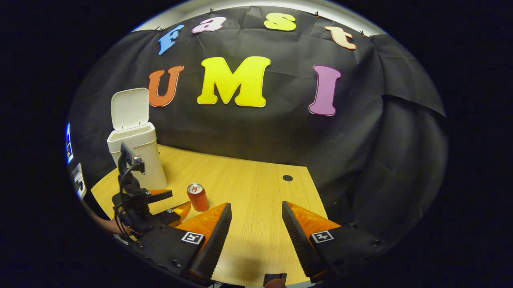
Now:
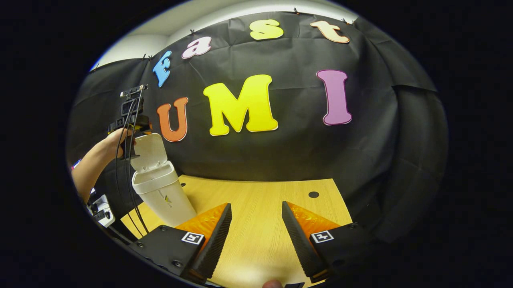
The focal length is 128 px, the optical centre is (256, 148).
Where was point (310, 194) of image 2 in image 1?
[284, 177]
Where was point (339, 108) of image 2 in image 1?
[326, 101]
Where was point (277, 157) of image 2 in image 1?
[257, 135]
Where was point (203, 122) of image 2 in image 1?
[193, 90]
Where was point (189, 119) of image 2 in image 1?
[179, 86]
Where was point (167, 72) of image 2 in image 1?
[172, 42]
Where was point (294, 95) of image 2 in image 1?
[287, 81]
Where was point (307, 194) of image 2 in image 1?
[281, 176]
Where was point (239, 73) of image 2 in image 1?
[241, 52]
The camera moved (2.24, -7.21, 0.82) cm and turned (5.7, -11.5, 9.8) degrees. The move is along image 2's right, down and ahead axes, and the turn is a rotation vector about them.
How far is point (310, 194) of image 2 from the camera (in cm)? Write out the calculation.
In image 1: (284, 177)
Lens distortion: too large to triangulate
Depth by eye: about 56.5 cm
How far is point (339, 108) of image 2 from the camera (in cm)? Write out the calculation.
In image 1: (326, 101)
Lens distortion: too large to triangulate
Depth by eye: about 47.9 cm
